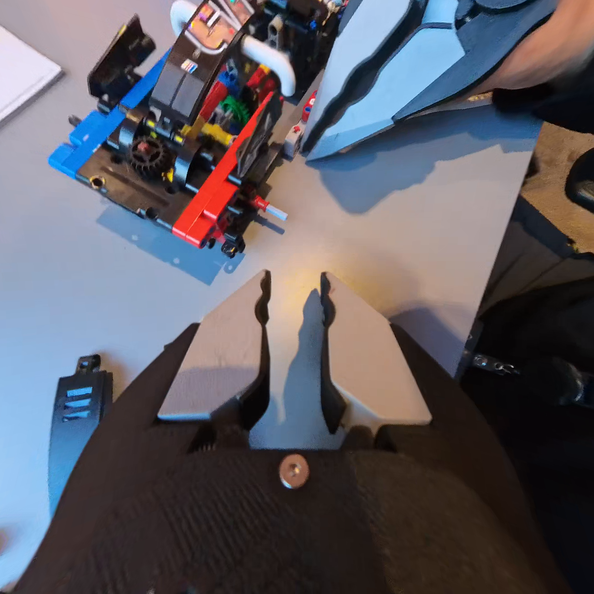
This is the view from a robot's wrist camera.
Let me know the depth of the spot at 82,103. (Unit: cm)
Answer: Approx. 18.6 cm.
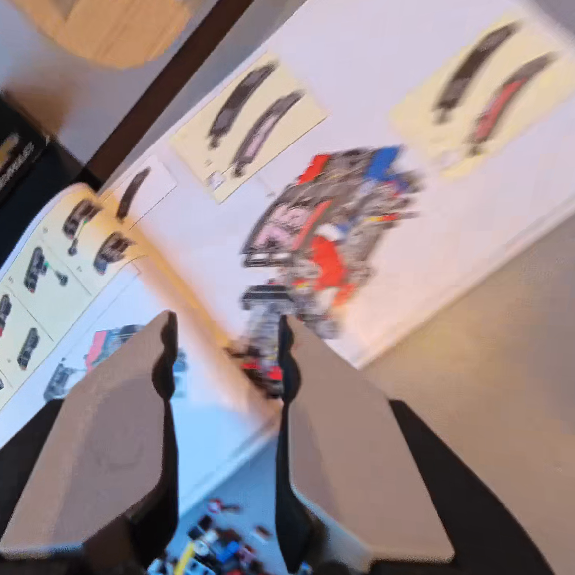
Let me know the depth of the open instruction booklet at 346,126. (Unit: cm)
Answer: Approx. 26.3 cm.
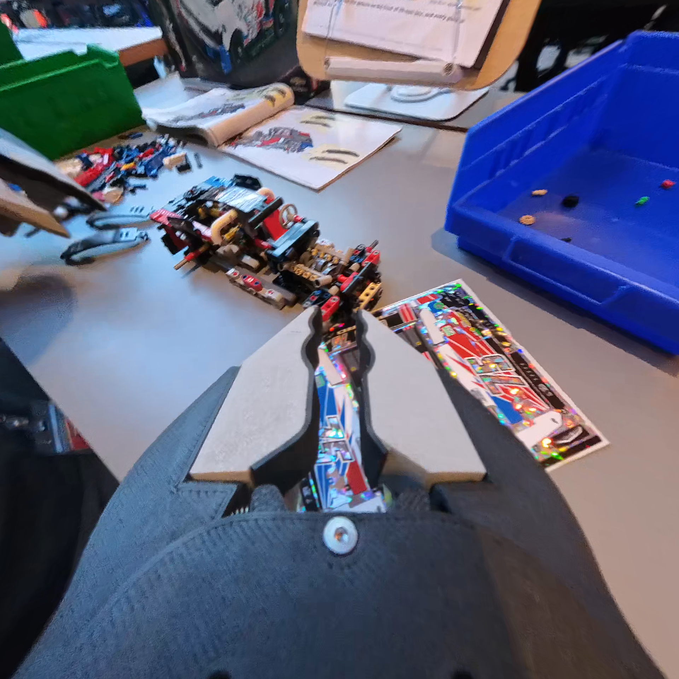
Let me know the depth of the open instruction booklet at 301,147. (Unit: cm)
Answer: Approx. 45.1 cm.
